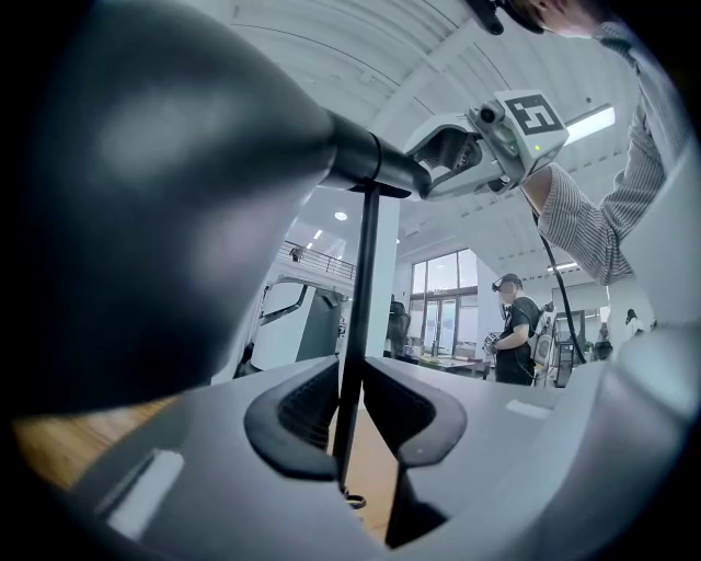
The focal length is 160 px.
Relative to the spot at 287,324, the spot at 467,237 is further back by 3.7 feet.
The range offset of the spot at 285,267 beyond the spot at 400,327 is 13.3 feet.
From where the picture was taken, the spot at 404,356 is about 4.4 feet away.
The distance from the camera to the spot at 471,282 comes out to 17.6 feet.
Relative to the camera, the spot at 459,235 sits at a depth of 7.7 feet.
